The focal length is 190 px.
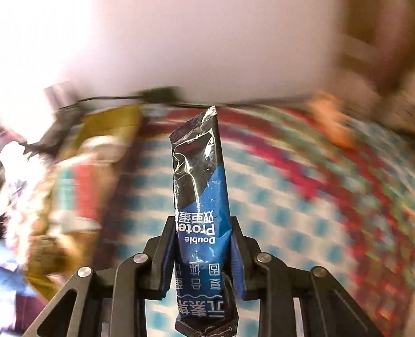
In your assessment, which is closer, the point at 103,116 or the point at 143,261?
the point at 143,261

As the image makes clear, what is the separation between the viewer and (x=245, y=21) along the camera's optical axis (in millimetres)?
199

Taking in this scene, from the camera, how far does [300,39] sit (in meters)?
0.193

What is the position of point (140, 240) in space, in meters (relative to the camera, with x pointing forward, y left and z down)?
(0.215, 0.084, 0.090)

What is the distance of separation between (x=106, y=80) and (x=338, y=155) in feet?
1.547

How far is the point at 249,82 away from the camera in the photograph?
0.283 m

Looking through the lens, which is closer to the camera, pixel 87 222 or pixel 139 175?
pixel 87 222

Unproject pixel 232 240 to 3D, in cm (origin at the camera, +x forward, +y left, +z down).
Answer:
(9.6, -1.3, 3.9)

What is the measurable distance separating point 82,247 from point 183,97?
1.012ft

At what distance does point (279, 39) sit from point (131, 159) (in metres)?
0.269

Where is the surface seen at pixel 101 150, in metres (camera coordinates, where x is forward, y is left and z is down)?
(0.268, 0.170, -0.031)

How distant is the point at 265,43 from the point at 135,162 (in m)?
0.255

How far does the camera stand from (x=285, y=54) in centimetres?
22.1

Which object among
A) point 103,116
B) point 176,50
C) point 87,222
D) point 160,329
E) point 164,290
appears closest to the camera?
point 164,290

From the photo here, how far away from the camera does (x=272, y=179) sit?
0.729ft

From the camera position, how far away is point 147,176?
26.8 cm

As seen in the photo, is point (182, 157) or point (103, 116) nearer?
point (182, 157)

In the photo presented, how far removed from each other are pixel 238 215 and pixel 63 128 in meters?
0.463

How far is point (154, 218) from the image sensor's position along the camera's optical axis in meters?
0.229

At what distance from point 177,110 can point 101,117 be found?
0.153 meters

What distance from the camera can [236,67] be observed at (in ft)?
0.876

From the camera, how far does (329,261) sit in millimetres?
152

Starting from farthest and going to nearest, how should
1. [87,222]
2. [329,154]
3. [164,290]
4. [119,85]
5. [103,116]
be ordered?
1. [119,85]
2. [103,116]
3. [329,154]
4. [87,222]
5. [164,290]
